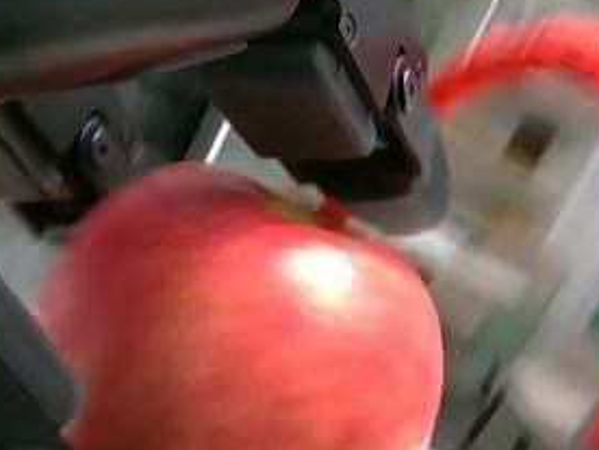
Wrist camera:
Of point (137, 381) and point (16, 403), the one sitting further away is point (137, 381).
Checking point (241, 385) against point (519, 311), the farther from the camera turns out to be point (519, 311).
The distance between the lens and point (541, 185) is 409.3 cm.
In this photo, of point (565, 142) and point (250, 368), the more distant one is point (565, 142).
